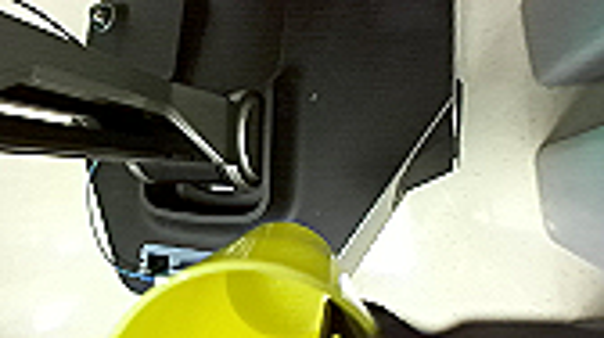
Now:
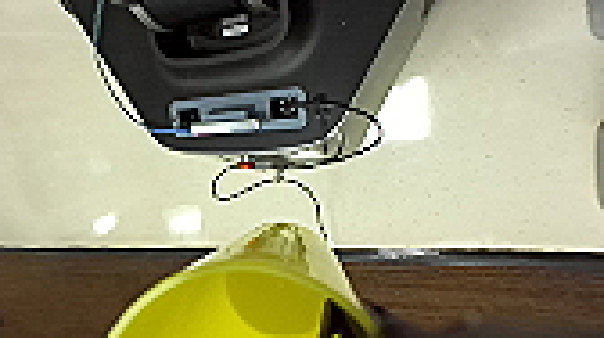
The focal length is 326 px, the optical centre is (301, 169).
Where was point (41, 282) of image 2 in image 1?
out of view
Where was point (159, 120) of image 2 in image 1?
[130, 259]
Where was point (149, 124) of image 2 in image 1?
[119, 263]
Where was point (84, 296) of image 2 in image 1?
out of view
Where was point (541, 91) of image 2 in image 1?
[510, 272]
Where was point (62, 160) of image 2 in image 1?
[25, 256]
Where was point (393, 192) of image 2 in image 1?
out of view
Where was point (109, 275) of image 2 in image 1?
out of view
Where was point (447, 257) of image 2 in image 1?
out of view
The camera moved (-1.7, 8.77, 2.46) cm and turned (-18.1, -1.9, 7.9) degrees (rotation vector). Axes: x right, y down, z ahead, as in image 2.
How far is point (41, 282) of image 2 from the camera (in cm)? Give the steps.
Same point in image 1: out of view, so can't triangulate
Estimated depth ~ 134.9 cm
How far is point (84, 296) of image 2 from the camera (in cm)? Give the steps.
Same point in image 1: out of view, so can't triangulate
Estimated depth ~ 127.5 cm
